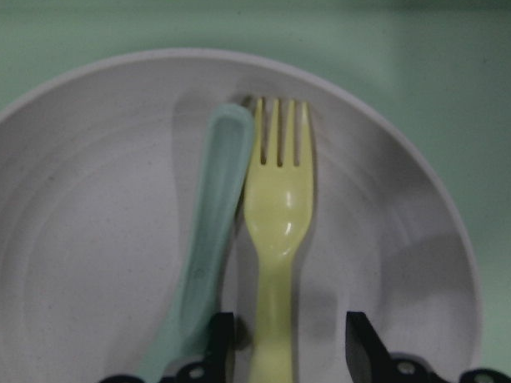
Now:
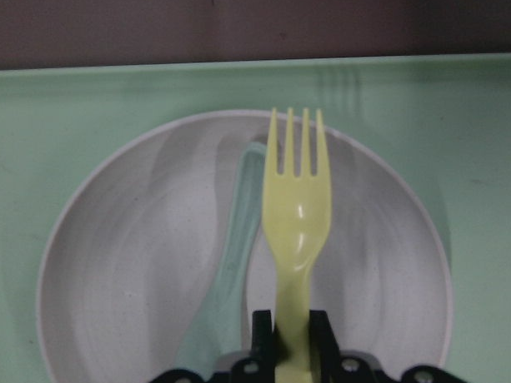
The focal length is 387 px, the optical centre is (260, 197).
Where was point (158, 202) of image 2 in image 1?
[89, 181]
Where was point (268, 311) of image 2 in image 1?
on the gripper
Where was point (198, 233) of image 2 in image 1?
[147, 227]
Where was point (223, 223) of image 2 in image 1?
[183, 214]
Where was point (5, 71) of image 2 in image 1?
out of view
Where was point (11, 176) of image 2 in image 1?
out of view
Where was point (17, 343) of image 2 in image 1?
out of view
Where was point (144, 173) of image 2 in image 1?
[64, 138]
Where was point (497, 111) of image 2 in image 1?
out of view
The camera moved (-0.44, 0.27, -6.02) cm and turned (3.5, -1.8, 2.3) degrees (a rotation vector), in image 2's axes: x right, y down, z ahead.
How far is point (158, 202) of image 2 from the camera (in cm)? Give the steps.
In image 1: (89, 181)
Lens distortion: small
With the camera's turn undone = (89, 181) rotated by (-3.5, 1.8, -2.3) degrees = (103, 211)
Shift in x = 103 − 158 = -55 px
Pixels from centre = 103 − 260 = -157 px
Depth = (focal length × move right − pixels from centre × move ahead) ÷ shift = (387 × (-0.44) − (-157) × (-6.02)) ÷ (-55) = (-170.28 − 945.14) ÷ (-55) = -1115.42 ÷ (-55) = 20.3 cm
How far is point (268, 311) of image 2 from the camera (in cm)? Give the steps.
In image 1: it moves with the camera, so can't triangulate
Estimated depth ≈ 15.7 cm
